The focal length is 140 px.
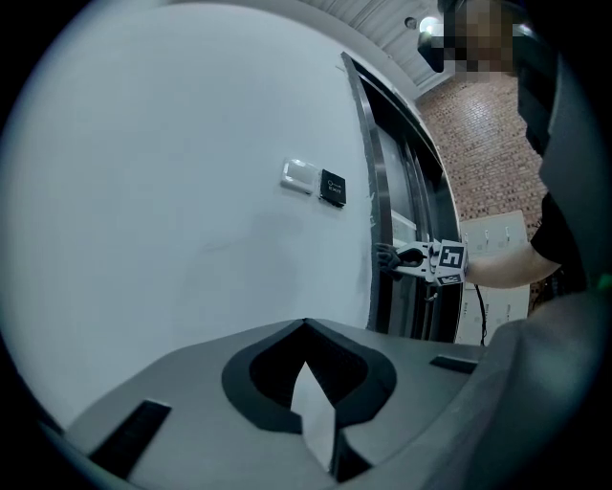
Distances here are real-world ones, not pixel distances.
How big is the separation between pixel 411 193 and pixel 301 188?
4.001 ft

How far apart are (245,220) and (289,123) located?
313mm

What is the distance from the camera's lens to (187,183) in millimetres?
216

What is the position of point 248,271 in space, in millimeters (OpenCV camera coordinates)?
(-108, 54, 250)

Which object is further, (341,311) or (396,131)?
(396,131)

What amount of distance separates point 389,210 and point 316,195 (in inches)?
10.74

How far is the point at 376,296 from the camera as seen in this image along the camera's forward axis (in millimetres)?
370

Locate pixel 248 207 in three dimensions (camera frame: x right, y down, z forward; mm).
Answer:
(-115, -68, 266)

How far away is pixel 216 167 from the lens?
0.800ft

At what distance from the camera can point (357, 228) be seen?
1.299ft

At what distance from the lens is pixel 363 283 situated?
378 mm

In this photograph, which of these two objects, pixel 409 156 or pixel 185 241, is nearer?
pixel 185 241

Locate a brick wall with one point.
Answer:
(478,152)

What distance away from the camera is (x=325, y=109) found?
1.414ft

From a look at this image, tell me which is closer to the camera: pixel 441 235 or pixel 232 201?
pixel 232 201

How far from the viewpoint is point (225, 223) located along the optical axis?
24.2cm

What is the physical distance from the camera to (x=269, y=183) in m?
0.293

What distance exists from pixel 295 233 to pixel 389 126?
5.095 ft
